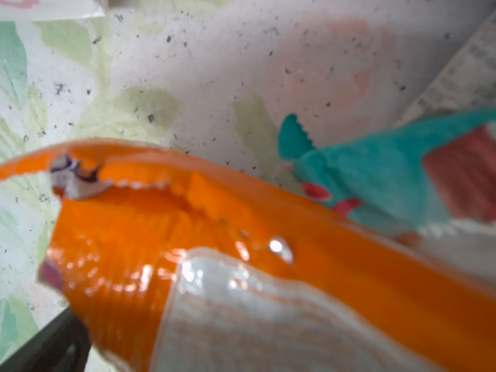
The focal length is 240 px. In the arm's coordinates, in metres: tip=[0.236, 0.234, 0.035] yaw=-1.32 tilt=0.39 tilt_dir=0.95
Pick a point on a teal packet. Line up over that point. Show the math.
Teal packet: at (359, 165)
Going straight down, the gripper lands at: (223, 271)
Offset right in the image ≈ 0.039 m
Offset up in the image ≈ 0.058 m
Image right, in the arm's axes = (cos(yaw), sin(yaw)) = (cos(-1.32), sin(-1.32)) = (0.248, -0.969)
Image up, in the arm's axes = (-sin(yaw), cos(yaw)) = (0.969, 0.248)
Move = offset right × image right + offset up × image up = 0.039 × (0.248, -0.969) + 0.058 × (0.969, 0.248) = (0.066, -0.023) m
Target = tip + move = (0.236, 0.234) + (0.066, -0.023) = (0.302, 0.211) m
Length of the move = √(0.066² + (-0.023)²) = 0.070 m
Lined up before the move (within 0.02 m)? 0.070 ≥ 0.02, so no
